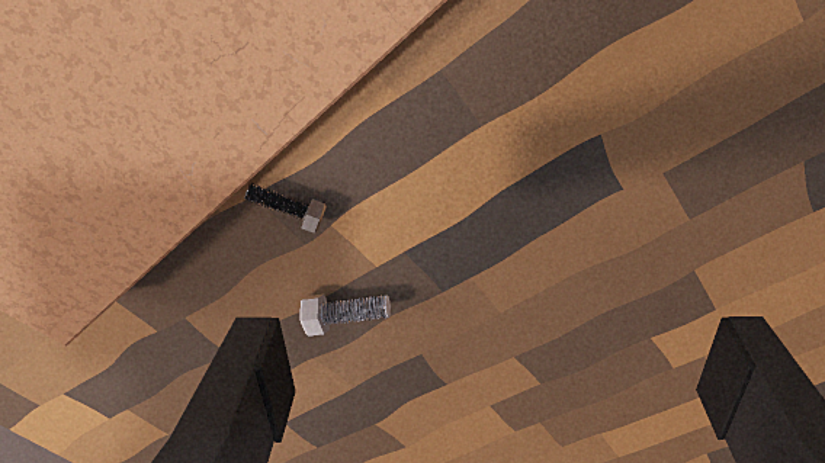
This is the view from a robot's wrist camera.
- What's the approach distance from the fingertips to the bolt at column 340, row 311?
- 2.3 in
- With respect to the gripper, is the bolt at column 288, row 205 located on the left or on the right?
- left
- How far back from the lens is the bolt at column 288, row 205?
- 6.9 in
